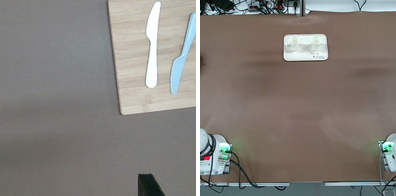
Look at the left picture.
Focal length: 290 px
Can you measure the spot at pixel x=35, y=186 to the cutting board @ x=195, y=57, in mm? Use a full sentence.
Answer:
A string stretched from the spot at pixel x=35, y=186 to the cutting board @ x=195, y=57 would measure 426 millimetres.
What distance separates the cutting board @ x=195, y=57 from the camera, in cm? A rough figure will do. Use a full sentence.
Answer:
The estimated depth of the cutting board @ x=195, y=57 from the camera is 60 centimetres.
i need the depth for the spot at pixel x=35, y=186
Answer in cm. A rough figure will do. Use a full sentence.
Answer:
The spot at pixel x=35, y=186 has a depth from the camera of 62 centimetres.
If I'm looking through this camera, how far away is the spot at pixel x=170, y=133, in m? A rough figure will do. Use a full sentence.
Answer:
From where the picture was taken, the spot at pixel x=170, y=133 is about 0.63 metres away.
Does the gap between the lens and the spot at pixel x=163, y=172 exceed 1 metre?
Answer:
no
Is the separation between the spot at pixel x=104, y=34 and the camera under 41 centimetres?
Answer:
no
